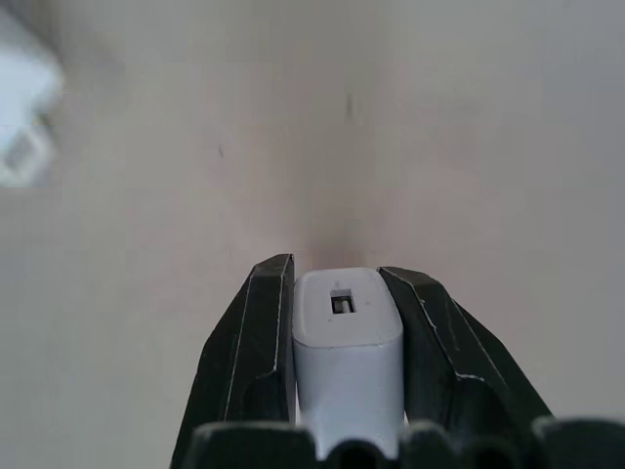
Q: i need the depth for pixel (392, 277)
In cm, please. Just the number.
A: 9.0
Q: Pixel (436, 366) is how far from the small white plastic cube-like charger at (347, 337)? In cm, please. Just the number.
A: 1.7
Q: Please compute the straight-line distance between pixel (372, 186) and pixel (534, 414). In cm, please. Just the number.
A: 7.9
